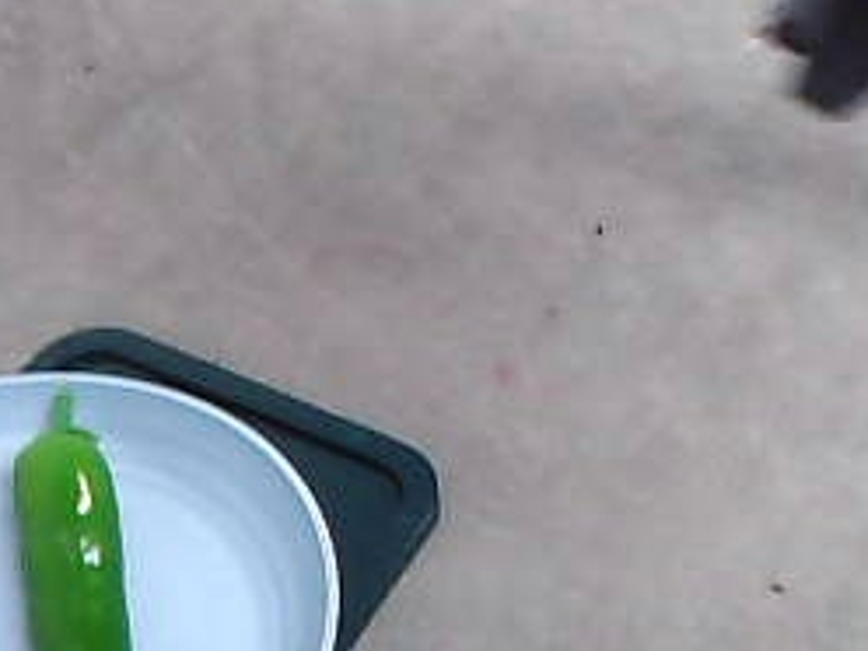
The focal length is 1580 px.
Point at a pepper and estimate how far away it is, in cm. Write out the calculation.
Position in the image: (68, 498)
Edges: (30, 610), (124, 600)
Span in pixels = sqrt((124 - 30)^2 + (610 - 600)^2) = 95 px
Real span: about 2.8 cm
Distance = focal length * real span / span in pixels = 1580 * 2.8 / 95 = 46.6 cm
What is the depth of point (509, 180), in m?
0.660
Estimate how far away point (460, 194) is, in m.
0.653
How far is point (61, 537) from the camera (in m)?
0.497
